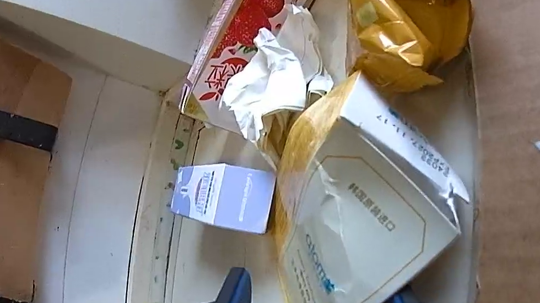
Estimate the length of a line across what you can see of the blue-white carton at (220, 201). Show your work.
Real span ≈ 3.5 cm
Opposite edges: (216, 227), (227, 164)
Span in the image = sqrt((227 - 216)^2 + (227 - 164)^2) = 64 px
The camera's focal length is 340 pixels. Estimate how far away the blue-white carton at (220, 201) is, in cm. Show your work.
Distance from the camera = focal length * real span / span in the image = 340 * 3.5 / 64 = 18.6 cm
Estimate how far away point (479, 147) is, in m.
0.103
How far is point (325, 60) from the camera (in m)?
0.193
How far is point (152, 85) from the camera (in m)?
0.307
